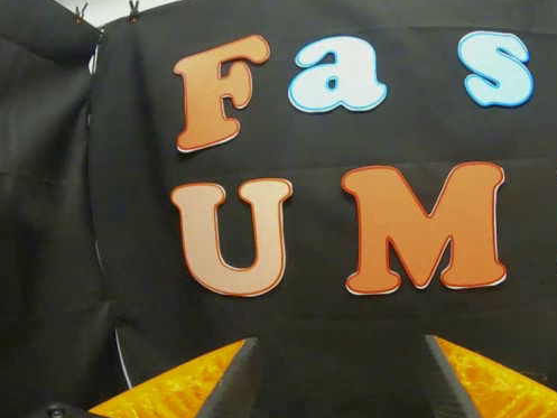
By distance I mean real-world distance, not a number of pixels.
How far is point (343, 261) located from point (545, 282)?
19.2in
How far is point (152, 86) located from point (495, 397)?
43.4in
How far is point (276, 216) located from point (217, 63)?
20.0in
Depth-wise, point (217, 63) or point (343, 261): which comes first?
Point (343, 261)
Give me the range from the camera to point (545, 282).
25.5in
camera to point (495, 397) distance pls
3.4in
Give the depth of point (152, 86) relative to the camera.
38.2in
